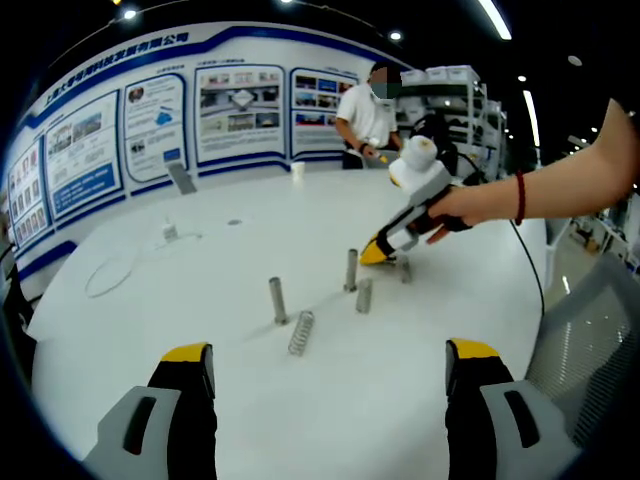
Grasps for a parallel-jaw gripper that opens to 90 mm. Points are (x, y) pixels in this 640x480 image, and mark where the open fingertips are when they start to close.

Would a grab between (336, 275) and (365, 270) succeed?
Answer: Yes

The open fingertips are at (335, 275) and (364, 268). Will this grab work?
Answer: Yes

